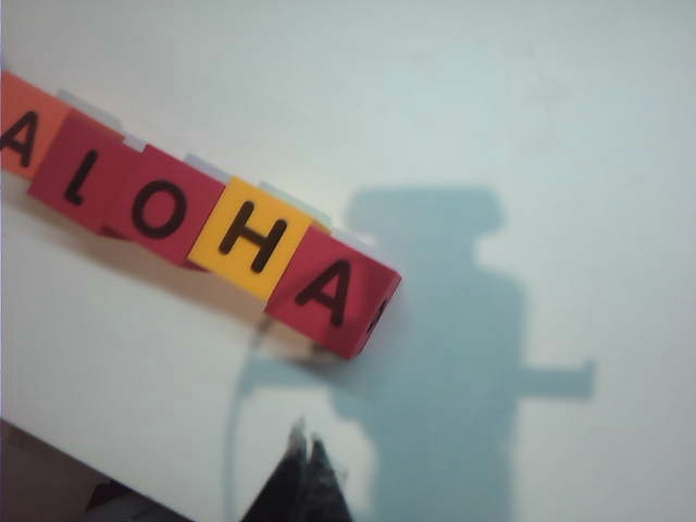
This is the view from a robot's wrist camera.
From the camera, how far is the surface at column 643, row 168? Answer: The surface at column 643, row 168 sits about 276mm away.
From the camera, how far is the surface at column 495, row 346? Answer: The surface at column 495, row 346 sits about 281mm away.
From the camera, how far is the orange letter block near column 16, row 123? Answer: The orange letter block near column 16, row 123 sits about 274mm away.
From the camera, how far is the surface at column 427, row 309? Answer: The surface at column 427, row 309 sits about 288mm away.
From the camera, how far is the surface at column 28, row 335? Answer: The surface at column 28, row 335 sits about 321mm away.
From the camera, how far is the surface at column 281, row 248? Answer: The surface at column 281, row 248 sits about 248mm away.
